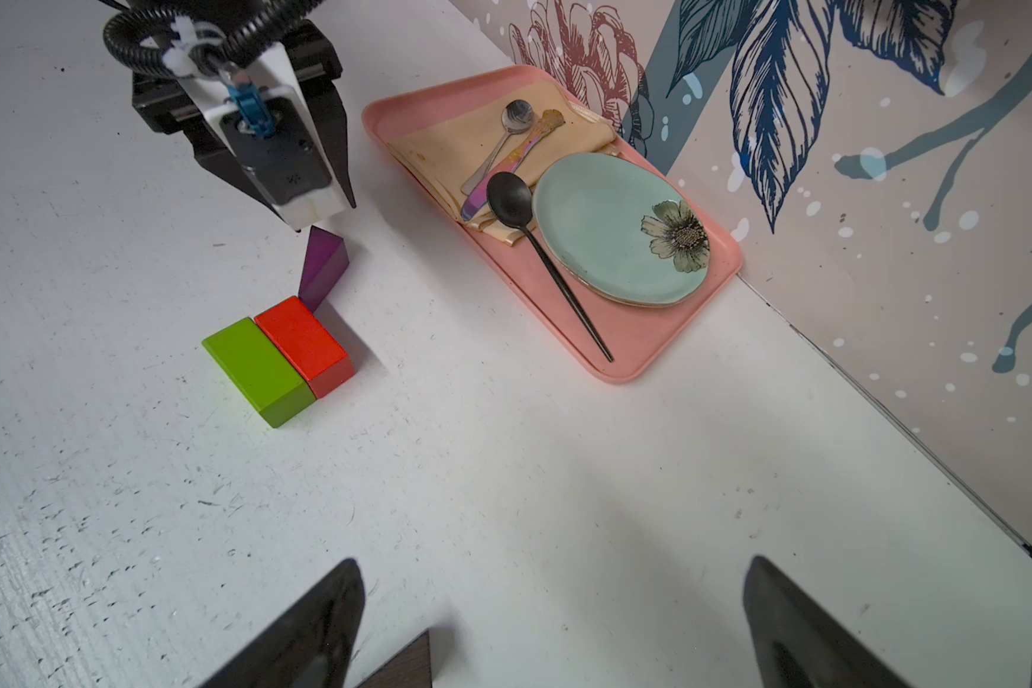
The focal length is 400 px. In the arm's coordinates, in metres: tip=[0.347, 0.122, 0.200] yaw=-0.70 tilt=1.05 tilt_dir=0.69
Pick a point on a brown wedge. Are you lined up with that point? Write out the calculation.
Brown wedge: at (396, 672)
Spot straight below the gripper: (467, 601)
Gap right in the picture ≈ -0.035 m
Gap up in the picture ≈ -0.030 m
Picture right, in the arm's axes = (cos(yaw), sin(yaw)) = (cos(-0.70), sin(-0.70)) = (0.765, -0.644)
Picture up, in the arm's axes = (-sin(yaw), cos(yaw)) = (0.644, 0.765)
Move = gap right × picture right + gap up × picture up = -0.035 × (0.765, -0.644) + (-0.030) × (0.644, 0.765) = (-0.046, 0.000) m
Target = tip + move = (0.347, 0.122) + (-0.046, 0.000) = (0.301, 0.122) m
Length of the move = √((-0.046)² + 0.000²) = 0.046 m
Lined up (within 0.02 m)? 0.046 ≥ 0.02, so no
